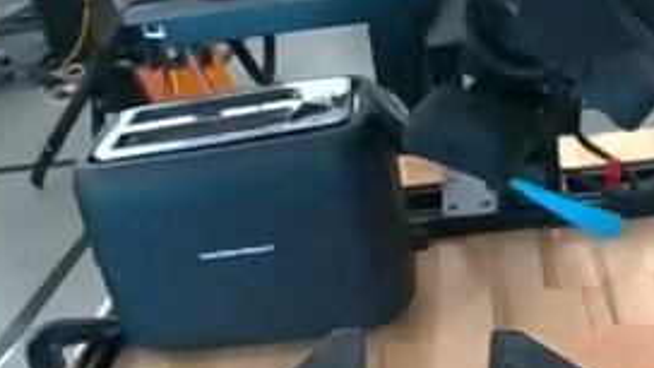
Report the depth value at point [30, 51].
438 cm or so.
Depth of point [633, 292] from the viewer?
That's 60 cm.
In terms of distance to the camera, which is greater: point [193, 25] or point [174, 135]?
Point [193, 25] is farther.
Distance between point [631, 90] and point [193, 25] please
Estimated: 80 cm.
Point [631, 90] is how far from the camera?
I'd say 39 cm.
